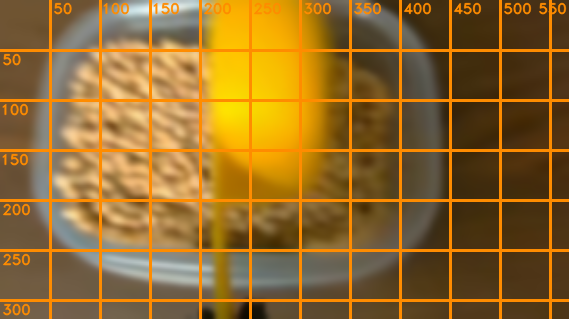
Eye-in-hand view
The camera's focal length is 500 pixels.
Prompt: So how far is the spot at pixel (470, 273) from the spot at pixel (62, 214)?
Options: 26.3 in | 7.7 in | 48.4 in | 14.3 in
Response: 7.7 in

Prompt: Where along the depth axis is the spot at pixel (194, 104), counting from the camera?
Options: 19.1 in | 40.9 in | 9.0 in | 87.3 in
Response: 9.0 in

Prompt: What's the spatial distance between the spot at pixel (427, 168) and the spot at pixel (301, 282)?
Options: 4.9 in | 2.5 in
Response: 2.5 in

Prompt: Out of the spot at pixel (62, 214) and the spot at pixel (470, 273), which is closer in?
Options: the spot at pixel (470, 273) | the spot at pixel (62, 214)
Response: the spot at pixel (62, 214)

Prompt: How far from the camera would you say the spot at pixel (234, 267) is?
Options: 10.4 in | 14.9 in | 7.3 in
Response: 7.3 in

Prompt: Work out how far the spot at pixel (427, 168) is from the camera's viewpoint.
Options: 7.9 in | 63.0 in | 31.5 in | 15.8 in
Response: 7.9 in

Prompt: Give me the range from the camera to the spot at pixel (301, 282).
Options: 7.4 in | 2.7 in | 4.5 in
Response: 7.4 in

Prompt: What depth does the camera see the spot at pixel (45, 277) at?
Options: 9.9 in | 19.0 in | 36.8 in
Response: 9.9 in

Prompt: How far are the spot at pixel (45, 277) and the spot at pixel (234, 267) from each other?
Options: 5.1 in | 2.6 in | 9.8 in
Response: 5.1 in

